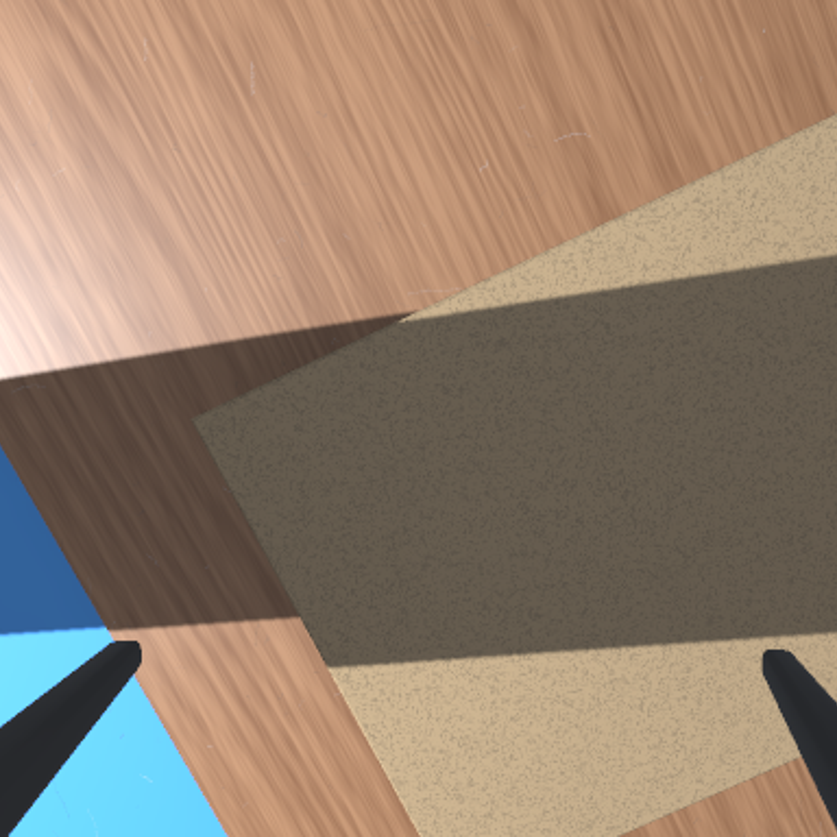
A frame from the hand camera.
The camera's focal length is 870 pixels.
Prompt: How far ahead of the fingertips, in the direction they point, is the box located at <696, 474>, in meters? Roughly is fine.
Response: 0.09 m.

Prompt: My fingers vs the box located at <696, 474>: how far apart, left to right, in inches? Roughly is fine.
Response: Right by 2 in.

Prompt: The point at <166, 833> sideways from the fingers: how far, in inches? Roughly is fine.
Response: Left by 4 in.

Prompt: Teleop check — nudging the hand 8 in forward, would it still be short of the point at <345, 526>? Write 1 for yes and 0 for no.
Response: 0

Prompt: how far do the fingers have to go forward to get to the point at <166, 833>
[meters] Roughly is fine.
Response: 0.12 m.

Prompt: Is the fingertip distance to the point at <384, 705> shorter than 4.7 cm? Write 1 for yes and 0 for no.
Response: 0

